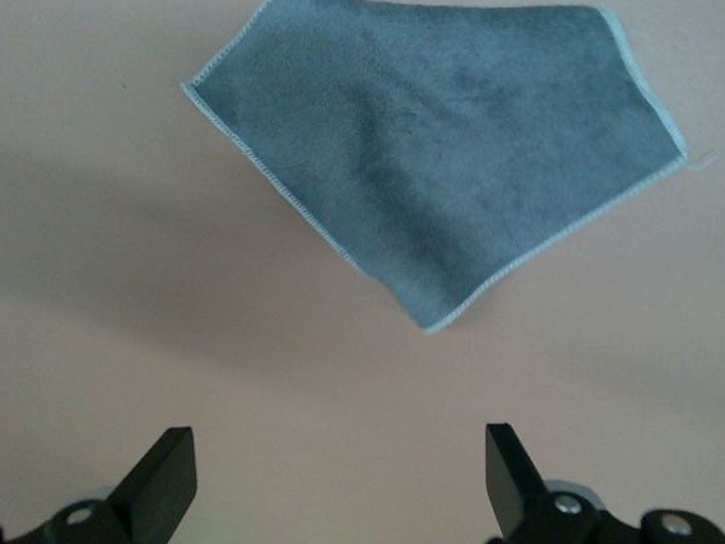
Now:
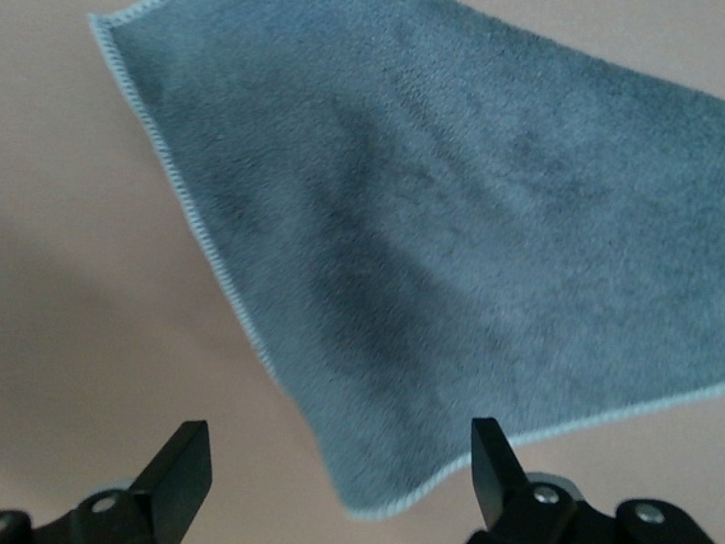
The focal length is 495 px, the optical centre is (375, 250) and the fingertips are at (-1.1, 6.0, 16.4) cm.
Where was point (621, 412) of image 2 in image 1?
[579, 222]
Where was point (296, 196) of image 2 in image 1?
[336, 152]
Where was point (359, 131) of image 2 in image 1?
[361, 100]
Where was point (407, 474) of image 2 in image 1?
[453, 297]
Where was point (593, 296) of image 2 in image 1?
[537, 154]
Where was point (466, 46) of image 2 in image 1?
[407, 30]
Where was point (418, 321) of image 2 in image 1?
[434, 205]
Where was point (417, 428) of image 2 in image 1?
[452, 269]
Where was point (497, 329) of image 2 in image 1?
[484, 194]
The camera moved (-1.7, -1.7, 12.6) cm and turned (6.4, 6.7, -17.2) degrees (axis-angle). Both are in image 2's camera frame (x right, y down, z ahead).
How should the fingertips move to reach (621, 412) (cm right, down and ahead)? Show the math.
Match in image 1: (579, 222)
Lens distortion: small
With the camera's turn undone = (579, 222) rotated by (-6.4, -6.7, 17.2) degrees = (507, 328)
Disparity in x = 507 − 621 = -114 px
Pixels from centre = 507 − 375 = 132 px
Depth = (focal length × move right − pixels from centre × move ahead) / disparity = (495 × (-1.7) − 132 × 12.6) / (-114) = (-841.5 − 1663.2) / (-114) = -2504.7 / (-114) = 22.0 cm
Right of the camera = (x − centre x) × depth / focal length = (621 − 375) × 22.0 / 495 = 10.9 cm
Down from the camera = (y − centre y) × depth / focal length = (412 − 250) × 22.0 / 495 = 7.2 cm
From the fingertips = (right, down, depth) − fingertips = (10.9, 7.2, 22.0) − (-1.1, 6.0, 16.4) = (12.0, 1.2, 5.6) cm
Between the fingers? no
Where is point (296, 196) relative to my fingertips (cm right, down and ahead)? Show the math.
Match in image 1: (336, 152)
Lens distortion: small
With the camera's turn undone = (336, 152) rotated by (-6.4, -6.7, 17.2) degrees = (302, 191)
Disparity in x = 302 − 296 = 6 px, too small to triangulate
Depth ≈ 21.3 cm
Right of the camera = (x − centre x) × depth / focal length = (296 − 375) × 21.3 / 495 = -3.4 cm
Down from the camera = (y − centre y) × depth / focal length = (196 − 250) × 21.3 / 495 = -2.3 cm
From the fingertips = (right, down, depth) − fingertips = (-3.4, -2.3, 21.3) − (-1.1, 6.0, 16.4) = (-2.3, -8.3, 4.9) cm
Between the fingers? no
